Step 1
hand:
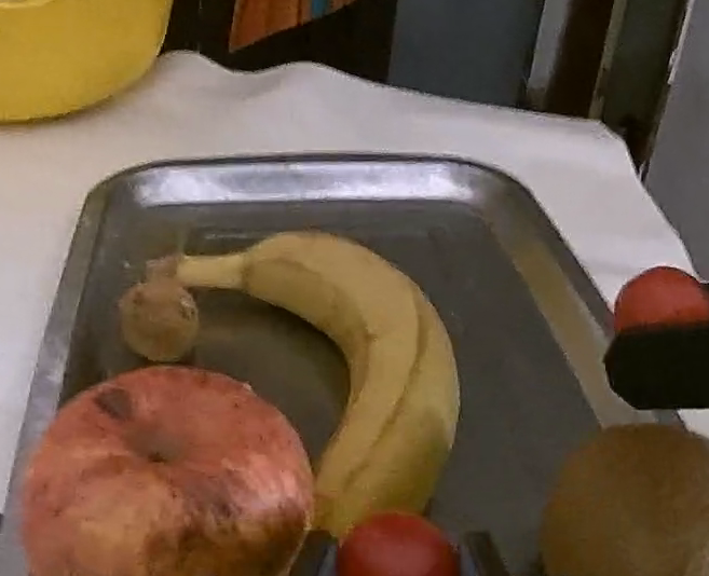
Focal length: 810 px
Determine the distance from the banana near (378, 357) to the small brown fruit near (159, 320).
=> Somewhere around 3.0 inches.
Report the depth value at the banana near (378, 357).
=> Maybe 9.4 inches.
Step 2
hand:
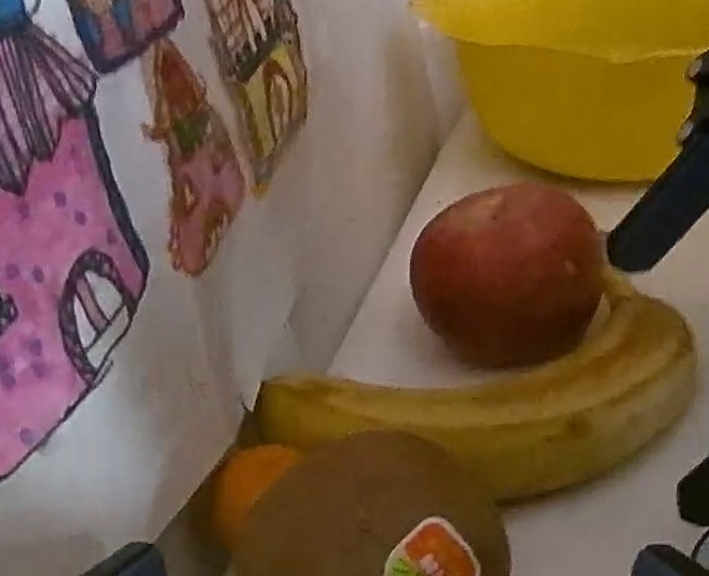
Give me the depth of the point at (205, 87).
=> Roughly 8.4 inches from the viewpoint.
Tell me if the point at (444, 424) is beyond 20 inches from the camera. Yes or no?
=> No
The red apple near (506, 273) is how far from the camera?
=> The camera is 10.3 inches from the red apple near (506, 273).
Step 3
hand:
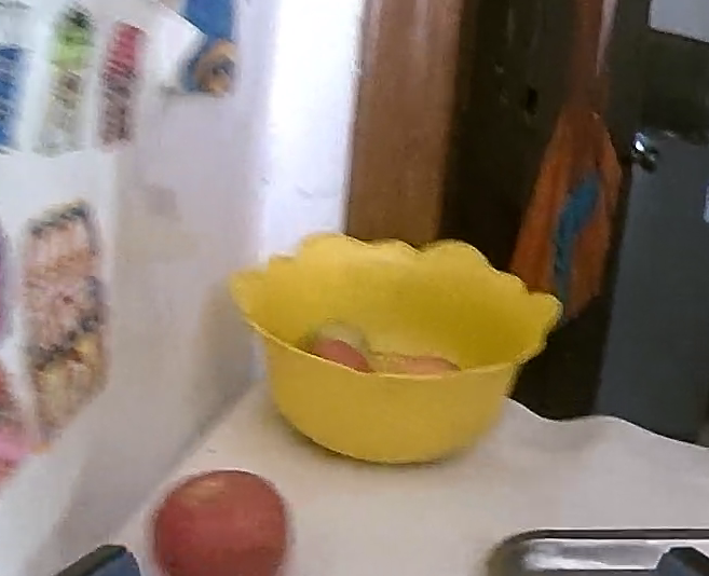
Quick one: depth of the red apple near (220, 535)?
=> Depth: 14.0 inches.
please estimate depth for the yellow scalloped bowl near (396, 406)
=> 19.1 inches, roughly.
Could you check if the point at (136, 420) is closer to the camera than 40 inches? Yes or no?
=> Yes
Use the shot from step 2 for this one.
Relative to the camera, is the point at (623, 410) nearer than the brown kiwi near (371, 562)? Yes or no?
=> No
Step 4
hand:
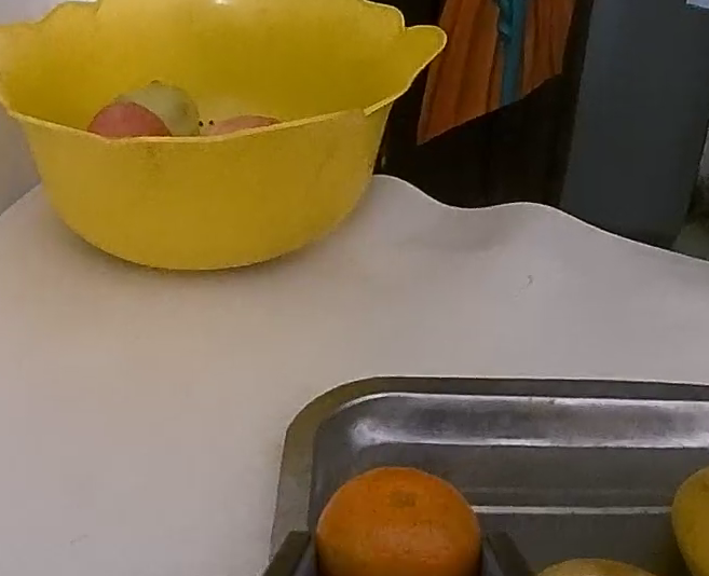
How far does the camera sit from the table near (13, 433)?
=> I'd say 10.5 inches.
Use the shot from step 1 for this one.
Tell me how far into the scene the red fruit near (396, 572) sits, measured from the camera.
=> Depth: 5.5 inches.
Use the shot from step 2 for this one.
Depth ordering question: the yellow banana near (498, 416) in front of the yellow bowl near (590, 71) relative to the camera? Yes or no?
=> Yes
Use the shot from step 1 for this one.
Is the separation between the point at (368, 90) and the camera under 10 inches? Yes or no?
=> No
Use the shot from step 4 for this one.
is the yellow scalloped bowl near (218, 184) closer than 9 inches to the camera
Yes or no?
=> No
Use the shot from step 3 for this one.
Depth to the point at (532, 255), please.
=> Maybe 41.6 inches.
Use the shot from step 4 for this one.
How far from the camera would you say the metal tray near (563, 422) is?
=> Around 11.1 inches.
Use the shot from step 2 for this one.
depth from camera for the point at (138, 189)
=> The camera is 7.1 inches from the point at (138, 189).
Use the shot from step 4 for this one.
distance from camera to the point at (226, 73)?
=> About 17.9 inches from the camera.
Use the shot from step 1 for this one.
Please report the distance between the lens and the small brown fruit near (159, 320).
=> Roughly 10.3 inches.
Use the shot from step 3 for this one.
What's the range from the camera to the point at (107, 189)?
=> Looks like 15.4 inches.
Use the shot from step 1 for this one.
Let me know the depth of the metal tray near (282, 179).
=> Its depth is about 15.1 inches.
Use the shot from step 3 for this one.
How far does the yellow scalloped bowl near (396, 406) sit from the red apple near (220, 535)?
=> Best guess: 6.4 inches.
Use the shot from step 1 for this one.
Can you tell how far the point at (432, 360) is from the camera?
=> 9.4 inches from the camera.
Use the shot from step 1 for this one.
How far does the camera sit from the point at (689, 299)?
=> That's 6.7 inches.
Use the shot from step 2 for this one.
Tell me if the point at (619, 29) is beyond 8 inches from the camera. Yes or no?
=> Yes
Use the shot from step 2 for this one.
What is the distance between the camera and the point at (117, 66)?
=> The point at (117, 66) sits about 6.8 inches away.
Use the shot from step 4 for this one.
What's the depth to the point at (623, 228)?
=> Roughly 73.4 inches from the viewpoint.
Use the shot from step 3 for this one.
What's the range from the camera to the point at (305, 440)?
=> Around 21.8 inches.
